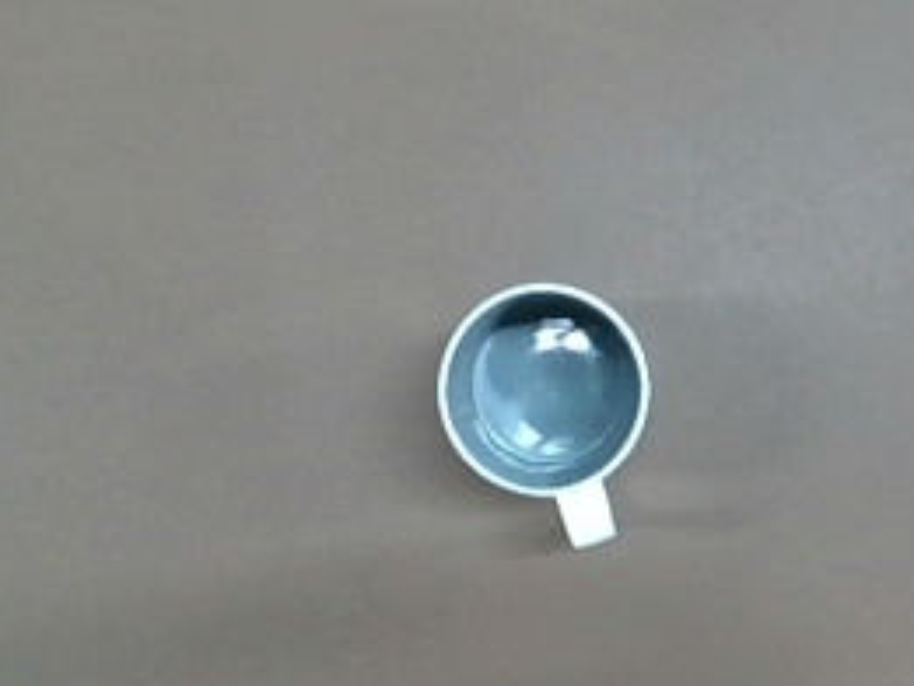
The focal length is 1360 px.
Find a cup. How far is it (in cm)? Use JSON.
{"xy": [541, 386], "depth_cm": 59.4}
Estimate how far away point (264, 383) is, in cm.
61.8
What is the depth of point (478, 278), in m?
0.616
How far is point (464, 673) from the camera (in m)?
0.633
